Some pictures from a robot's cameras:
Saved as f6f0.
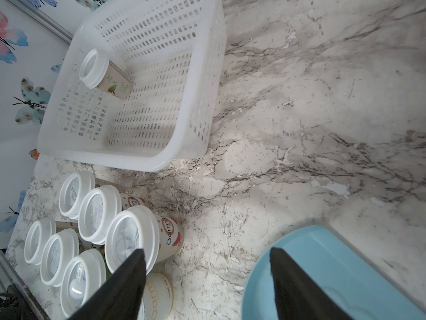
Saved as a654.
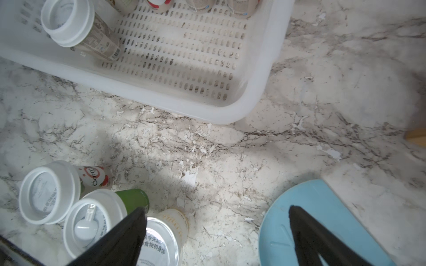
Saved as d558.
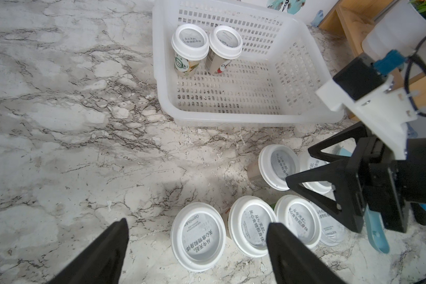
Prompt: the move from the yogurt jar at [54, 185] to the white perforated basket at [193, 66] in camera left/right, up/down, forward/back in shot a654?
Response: right: 16.5 cm, up: 16.4 cm, forward: 6.1 cm

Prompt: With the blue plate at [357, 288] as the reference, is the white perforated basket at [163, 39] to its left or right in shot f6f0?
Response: left

